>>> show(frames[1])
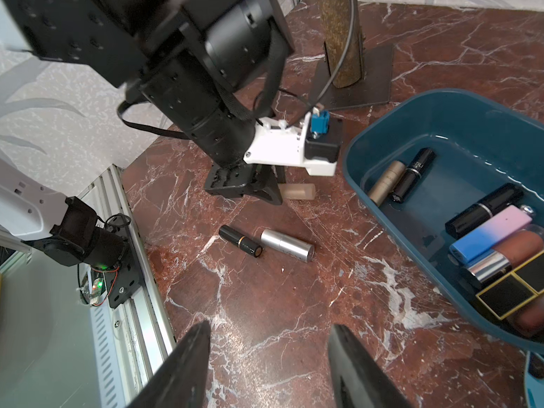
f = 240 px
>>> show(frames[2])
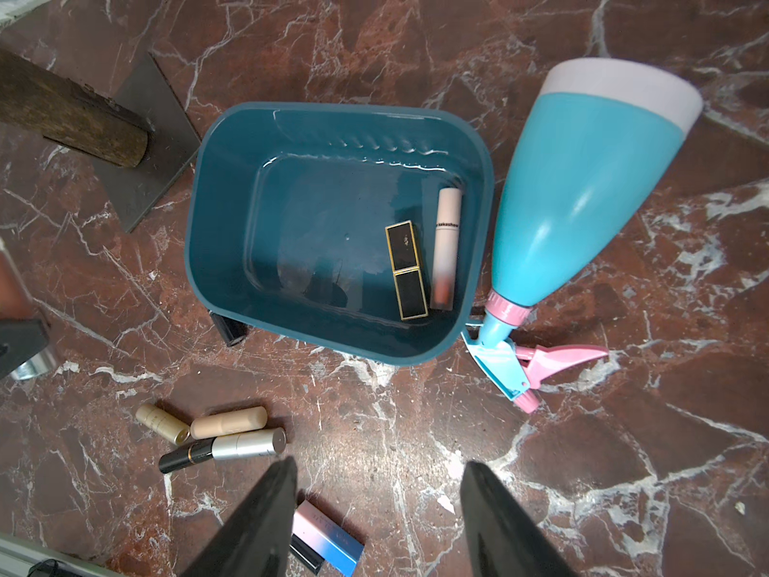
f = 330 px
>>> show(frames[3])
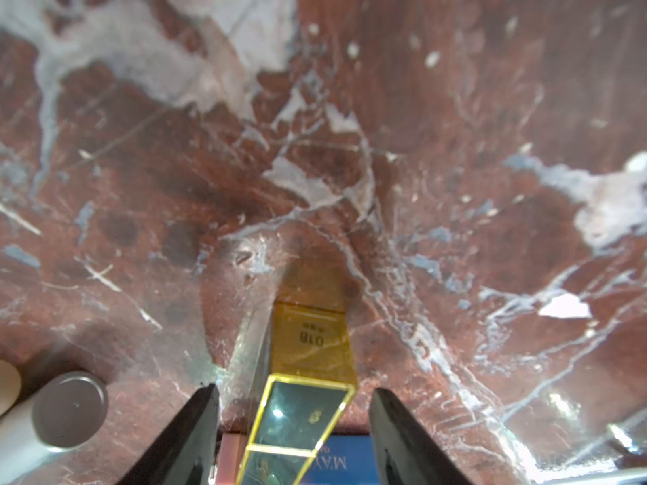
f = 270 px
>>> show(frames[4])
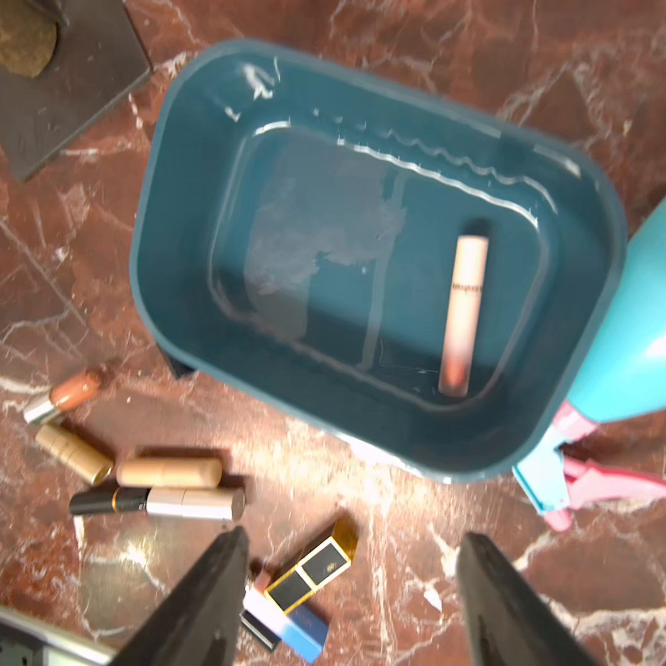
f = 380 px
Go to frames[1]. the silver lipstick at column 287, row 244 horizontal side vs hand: right
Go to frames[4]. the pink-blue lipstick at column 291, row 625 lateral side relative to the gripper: left
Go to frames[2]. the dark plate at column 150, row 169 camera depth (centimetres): 38.2
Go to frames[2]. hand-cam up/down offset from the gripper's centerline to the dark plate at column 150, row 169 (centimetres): up 3.6
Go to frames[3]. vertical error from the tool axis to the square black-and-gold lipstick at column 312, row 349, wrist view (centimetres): up 3.1
